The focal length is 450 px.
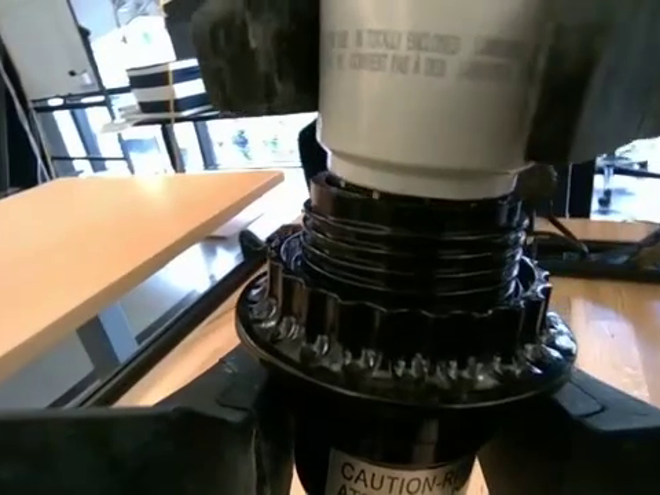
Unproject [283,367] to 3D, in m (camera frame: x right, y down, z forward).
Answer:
(-0.007, 0.018, 0.068)

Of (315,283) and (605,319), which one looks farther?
(605,319)

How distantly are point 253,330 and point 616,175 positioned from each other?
130.03 inches

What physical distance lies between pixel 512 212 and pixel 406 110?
2.4 cm

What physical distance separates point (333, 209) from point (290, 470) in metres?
0.052

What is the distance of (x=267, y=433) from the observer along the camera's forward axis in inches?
2.83

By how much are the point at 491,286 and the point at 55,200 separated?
3.941 ft

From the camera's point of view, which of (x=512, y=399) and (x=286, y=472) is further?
(x=286, y=472)

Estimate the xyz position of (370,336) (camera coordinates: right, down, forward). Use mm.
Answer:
(6, 13, 67)

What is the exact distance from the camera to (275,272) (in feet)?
0.254

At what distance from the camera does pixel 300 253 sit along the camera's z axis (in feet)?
0.257

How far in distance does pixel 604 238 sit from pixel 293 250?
65.1 cm

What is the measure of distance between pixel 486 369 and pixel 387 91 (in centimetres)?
4.3

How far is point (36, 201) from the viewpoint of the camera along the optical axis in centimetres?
106.9

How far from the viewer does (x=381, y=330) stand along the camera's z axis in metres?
0.066

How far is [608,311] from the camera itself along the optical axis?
0.492 m

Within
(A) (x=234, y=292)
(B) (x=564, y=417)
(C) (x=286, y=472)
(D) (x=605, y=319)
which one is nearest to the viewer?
(B) (x=564, y=417)

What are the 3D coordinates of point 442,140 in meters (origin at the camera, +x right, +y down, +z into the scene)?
(0.015, -0.014, 0.060)

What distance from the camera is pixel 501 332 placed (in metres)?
0.067

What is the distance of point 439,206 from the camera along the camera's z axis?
0.065m

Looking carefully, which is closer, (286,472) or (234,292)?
(286,472)

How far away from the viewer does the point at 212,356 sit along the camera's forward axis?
529 mm

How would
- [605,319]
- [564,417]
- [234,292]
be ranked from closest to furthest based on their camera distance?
1. [564,417]
2. [605,319]
3. [234,292]
